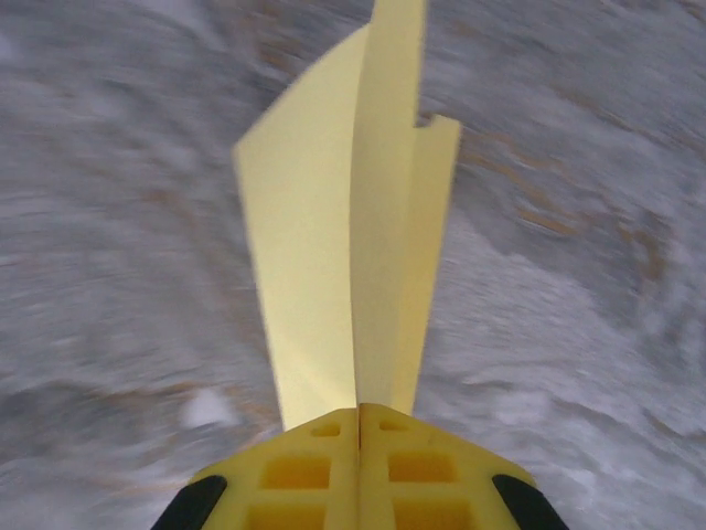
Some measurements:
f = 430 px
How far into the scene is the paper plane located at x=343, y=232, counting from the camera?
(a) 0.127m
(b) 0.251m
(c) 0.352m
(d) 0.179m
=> d
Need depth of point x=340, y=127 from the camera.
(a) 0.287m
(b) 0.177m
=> b
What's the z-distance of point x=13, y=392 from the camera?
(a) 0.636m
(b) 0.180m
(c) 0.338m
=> b
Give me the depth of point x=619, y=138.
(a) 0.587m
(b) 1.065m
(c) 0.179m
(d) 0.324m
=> c
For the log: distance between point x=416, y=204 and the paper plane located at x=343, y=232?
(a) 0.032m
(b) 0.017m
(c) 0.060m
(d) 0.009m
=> a
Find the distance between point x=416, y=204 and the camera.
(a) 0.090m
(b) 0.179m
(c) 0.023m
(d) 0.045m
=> b
